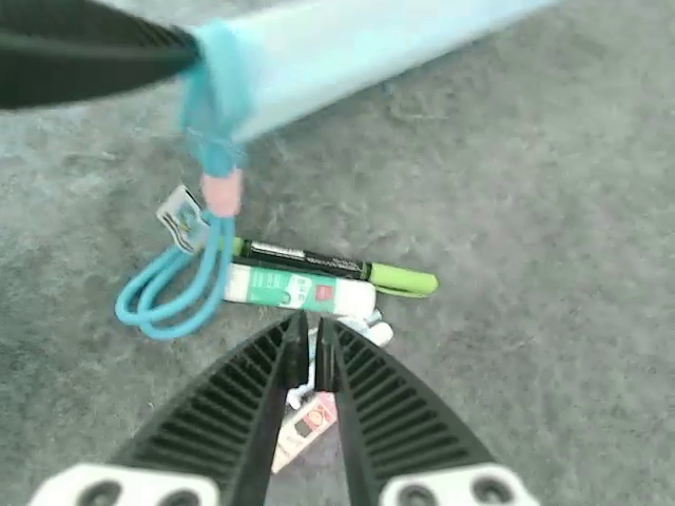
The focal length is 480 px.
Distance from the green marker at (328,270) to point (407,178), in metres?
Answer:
0.078 metres.
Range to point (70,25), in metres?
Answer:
0.117 metres.
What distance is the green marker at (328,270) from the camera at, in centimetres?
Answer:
27.2 centimetres.
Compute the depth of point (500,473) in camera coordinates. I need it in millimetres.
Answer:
75 millimetres.
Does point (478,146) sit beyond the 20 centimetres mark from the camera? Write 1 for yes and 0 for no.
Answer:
1
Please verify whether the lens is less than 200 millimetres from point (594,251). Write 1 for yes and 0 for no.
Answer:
0
